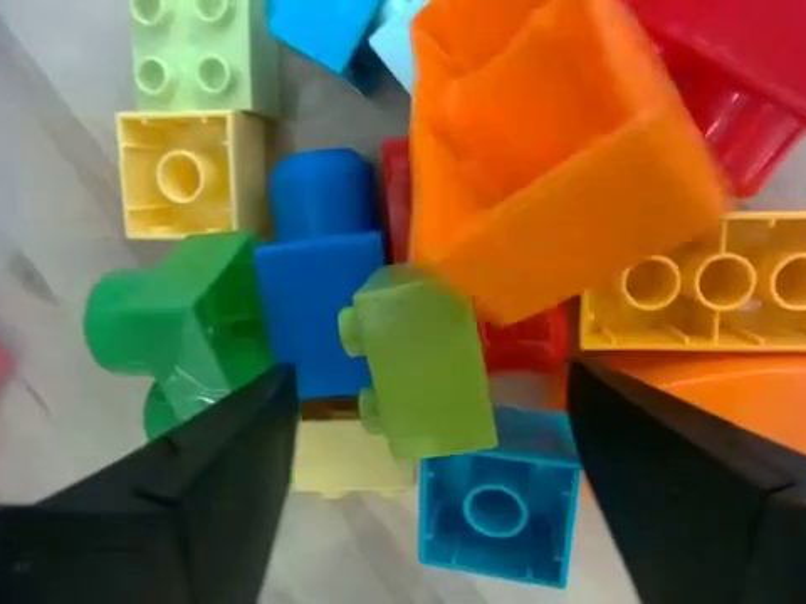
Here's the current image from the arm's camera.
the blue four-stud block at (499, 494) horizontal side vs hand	right
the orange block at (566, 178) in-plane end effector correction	0.9 centimetres to the right, 4.7 centimetres up
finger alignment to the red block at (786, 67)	6.6 centimetres to the right, 6.1 centimetres up
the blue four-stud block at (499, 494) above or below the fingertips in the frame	below
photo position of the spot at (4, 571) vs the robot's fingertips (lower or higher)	lower
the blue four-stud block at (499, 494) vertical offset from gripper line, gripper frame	2.5 centimetres down
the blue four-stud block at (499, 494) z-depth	11.8 centimetres
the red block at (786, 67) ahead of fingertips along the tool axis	2.0 centimetres
